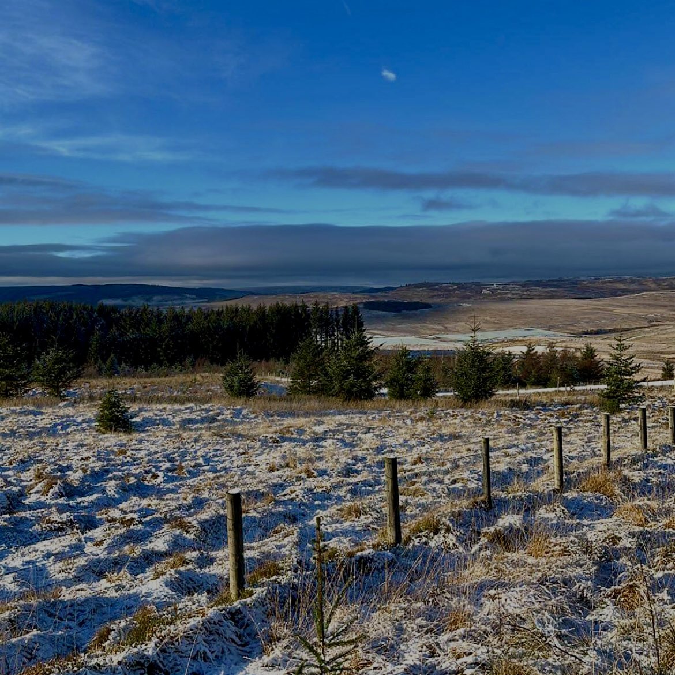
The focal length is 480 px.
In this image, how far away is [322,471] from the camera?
35.6ft

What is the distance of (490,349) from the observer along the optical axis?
97.1 ft

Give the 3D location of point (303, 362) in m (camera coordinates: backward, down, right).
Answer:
(-31.11, 1.58, -2.21)

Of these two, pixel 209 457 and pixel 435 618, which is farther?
pixel 209 457

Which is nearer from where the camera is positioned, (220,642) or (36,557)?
(220,642)

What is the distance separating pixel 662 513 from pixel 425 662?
15.8 ft

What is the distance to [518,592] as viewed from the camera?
477 cm

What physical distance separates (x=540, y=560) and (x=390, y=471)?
1.91 metres

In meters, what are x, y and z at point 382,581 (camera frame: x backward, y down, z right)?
(-5.33, 2.68, 0.50)

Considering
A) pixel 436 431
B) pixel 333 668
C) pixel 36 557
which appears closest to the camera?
pixel 333 668

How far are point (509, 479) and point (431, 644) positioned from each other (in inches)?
241

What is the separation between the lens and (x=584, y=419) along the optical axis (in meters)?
18.9

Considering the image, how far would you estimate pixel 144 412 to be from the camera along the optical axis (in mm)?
20781

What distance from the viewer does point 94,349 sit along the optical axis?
228ft

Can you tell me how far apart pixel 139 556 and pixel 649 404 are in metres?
24.5

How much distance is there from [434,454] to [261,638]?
8663mm

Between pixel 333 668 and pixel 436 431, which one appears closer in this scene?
pixel 333 668

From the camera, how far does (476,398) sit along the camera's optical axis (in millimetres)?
25125

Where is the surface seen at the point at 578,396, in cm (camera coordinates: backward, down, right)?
(-2791, 341, 1390)

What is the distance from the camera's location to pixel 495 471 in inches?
397

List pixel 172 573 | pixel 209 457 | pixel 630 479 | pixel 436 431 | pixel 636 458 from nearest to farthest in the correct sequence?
pixel 172 573
pixel 630 479
pixel 636 458
pixel 209 457
pixel 436 431

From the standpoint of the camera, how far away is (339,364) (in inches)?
1054

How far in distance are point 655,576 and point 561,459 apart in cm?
319
